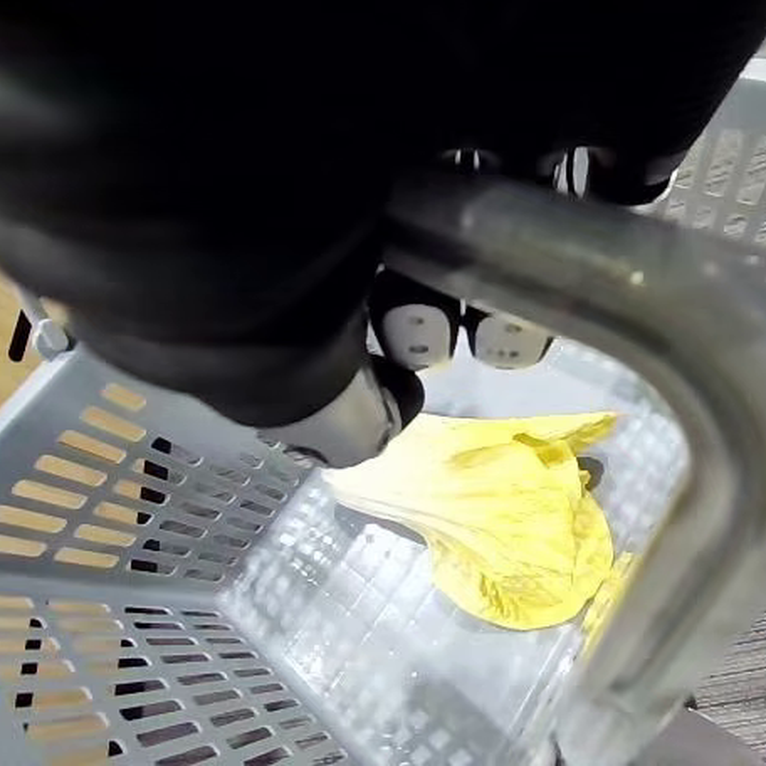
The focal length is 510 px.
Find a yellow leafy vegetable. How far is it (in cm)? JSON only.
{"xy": [489, 556], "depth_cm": 30.3}
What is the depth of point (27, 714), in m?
0.189
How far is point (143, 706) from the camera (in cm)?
23.5
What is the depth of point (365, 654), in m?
0.308
